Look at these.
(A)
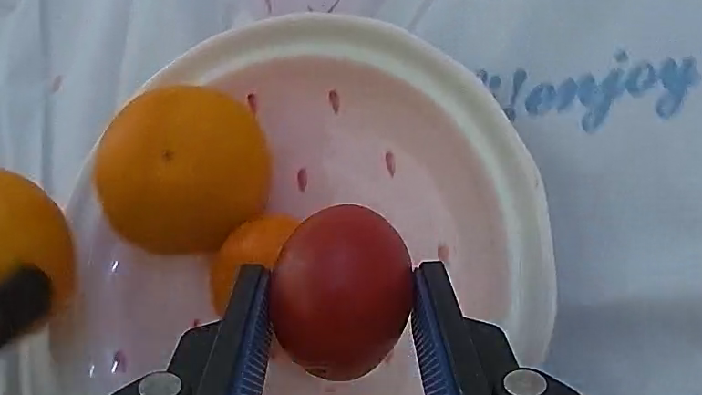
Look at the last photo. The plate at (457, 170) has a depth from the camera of 17.7 cm.
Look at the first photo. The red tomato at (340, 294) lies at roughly 10.3 cm from the camera.
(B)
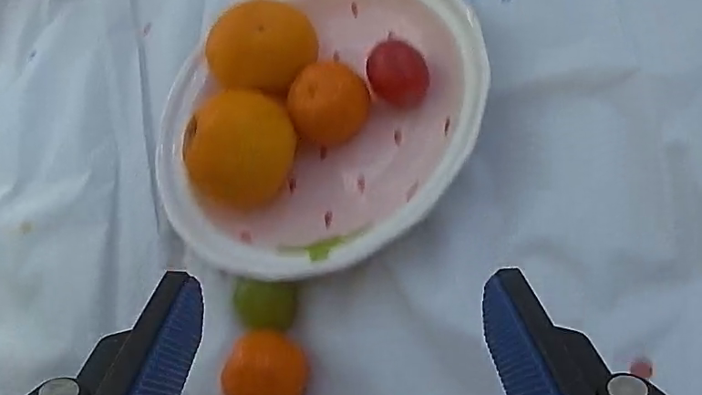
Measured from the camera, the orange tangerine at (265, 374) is 23.3 cm away.
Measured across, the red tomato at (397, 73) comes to 3.6 cm.
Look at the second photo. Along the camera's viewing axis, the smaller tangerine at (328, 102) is 29.0 cm out.
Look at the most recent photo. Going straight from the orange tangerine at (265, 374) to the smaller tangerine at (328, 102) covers 13.8 cm.
